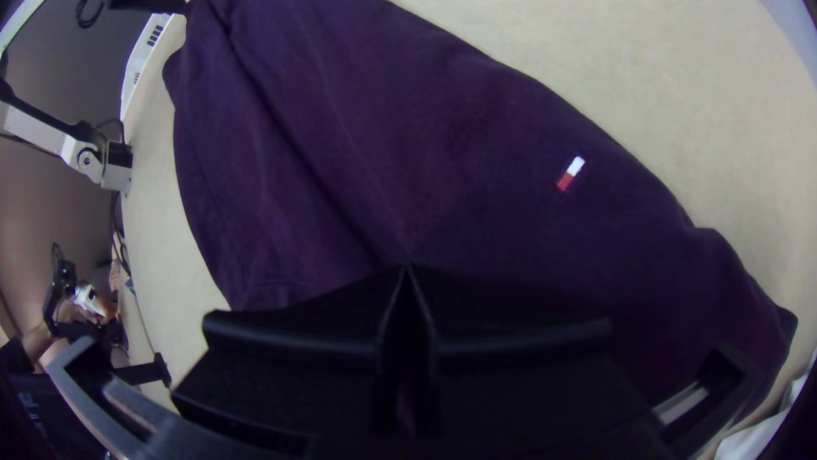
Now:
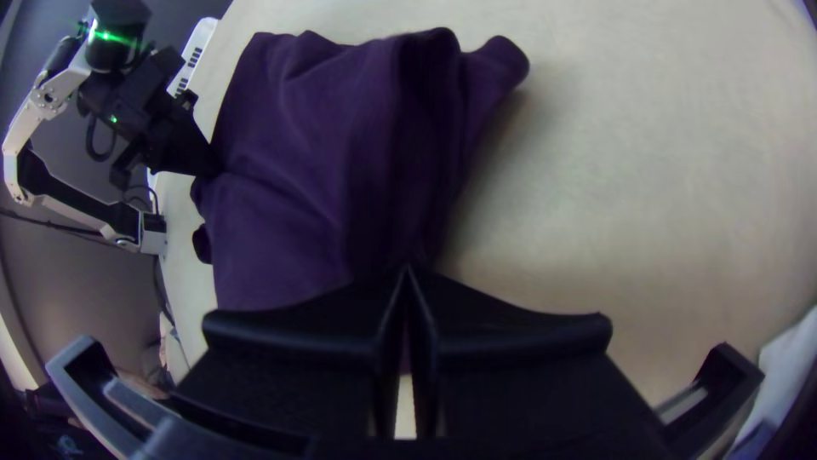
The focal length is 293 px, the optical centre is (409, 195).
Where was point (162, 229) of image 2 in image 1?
[128, 163]
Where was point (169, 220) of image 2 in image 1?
[137, 152]
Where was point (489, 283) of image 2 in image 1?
hidden
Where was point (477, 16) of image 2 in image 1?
[622, 57]
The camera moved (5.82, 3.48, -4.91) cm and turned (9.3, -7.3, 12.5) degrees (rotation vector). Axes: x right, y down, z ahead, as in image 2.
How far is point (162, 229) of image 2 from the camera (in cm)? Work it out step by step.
In image 1: (128, 163)
Lens distortion: too large to triangulate
Depth by eye: about 42.8 cm
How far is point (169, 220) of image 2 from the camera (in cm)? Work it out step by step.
In image 1: (137, 152)
Lens distortion: too large to triangulate
Depth by eye: about 42.1 cm
